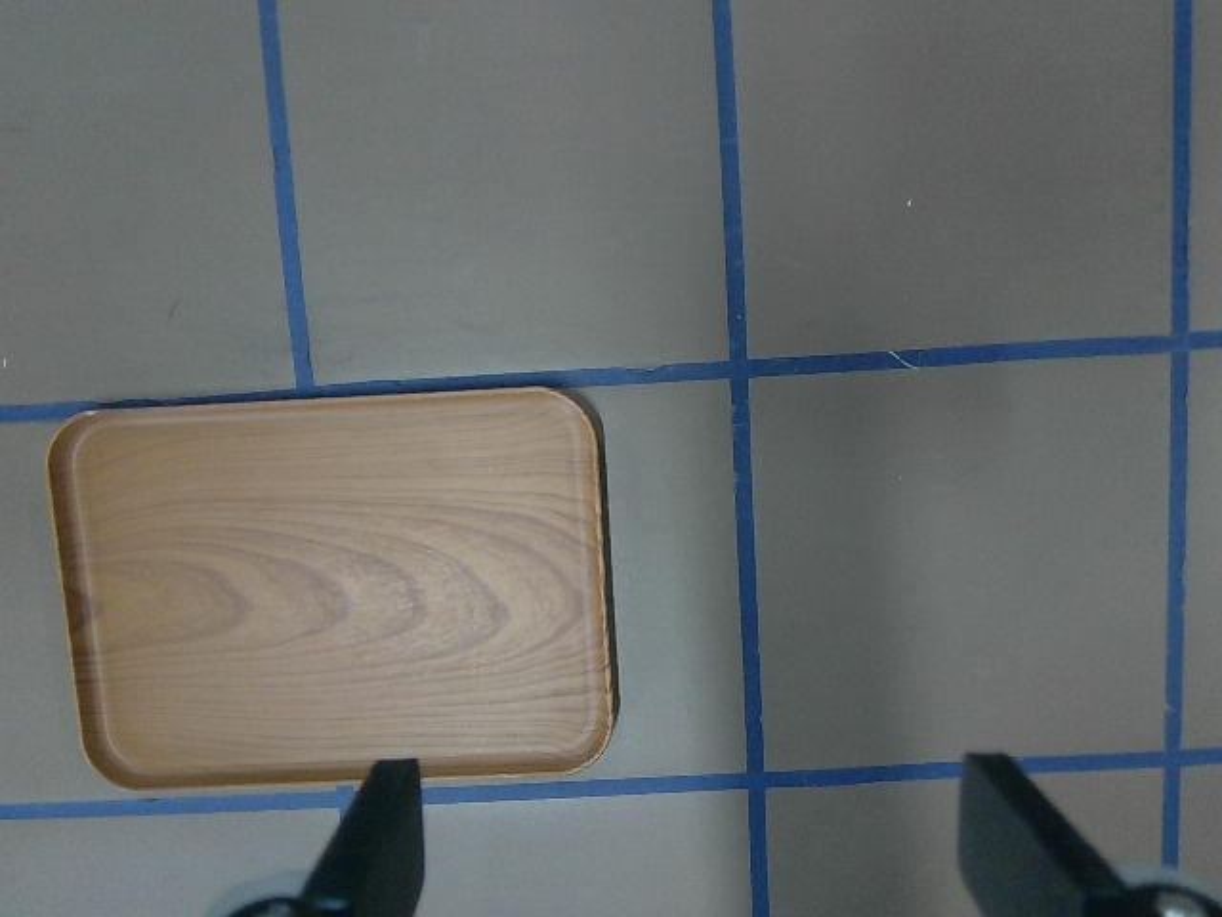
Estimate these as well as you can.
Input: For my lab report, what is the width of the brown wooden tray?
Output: 31.2 cm
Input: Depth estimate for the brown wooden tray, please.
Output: 50.9 cm
